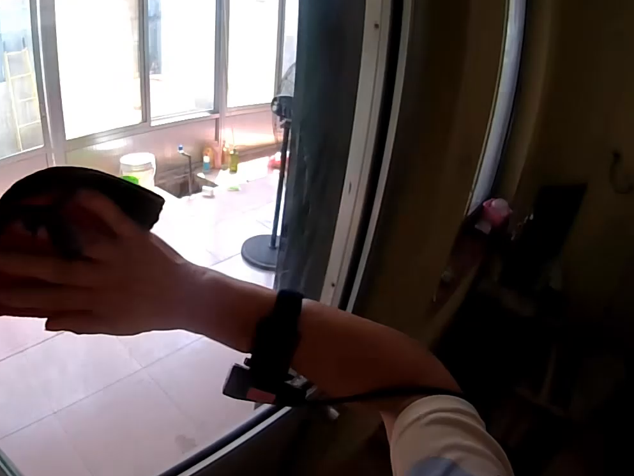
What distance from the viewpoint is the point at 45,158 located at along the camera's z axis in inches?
108.21

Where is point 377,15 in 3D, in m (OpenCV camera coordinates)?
(0.108, -0.316, 0.502)

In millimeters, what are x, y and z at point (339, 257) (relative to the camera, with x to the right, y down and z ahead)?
(41, 34, 707)

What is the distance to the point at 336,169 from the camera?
66.2 cm

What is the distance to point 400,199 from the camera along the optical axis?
566 millimetres

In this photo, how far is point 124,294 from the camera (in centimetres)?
26.1

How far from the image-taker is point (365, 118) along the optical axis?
0.569m

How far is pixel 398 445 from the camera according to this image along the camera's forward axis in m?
0.271

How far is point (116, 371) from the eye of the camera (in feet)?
5.287

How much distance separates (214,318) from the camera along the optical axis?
0.299m

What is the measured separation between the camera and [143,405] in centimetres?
148.9
